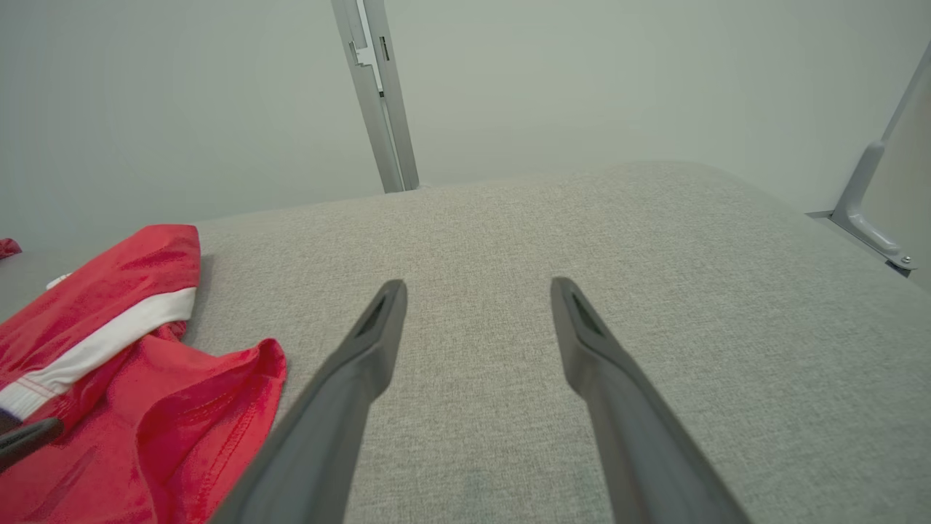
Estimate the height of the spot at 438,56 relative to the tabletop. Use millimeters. approx. 93 millimetres
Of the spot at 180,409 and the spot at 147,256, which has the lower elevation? the spot at 180,409
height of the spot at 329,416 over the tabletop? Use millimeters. approx. 108 millimetres
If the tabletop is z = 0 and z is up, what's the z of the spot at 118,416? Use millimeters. approx. 0 millimetres
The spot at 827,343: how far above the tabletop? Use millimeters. approx. 0 millimetres
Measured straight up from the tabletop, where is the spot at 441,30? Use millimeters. approx. 129 millimetres
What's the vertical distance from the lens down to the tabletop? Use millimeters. approx. 170 millimetres
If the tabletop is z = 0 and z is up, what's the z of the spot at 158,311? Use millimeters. approx. 28 millimetres
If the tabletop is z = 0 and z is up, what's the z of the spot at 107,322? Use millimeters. approx. 35 millimetres
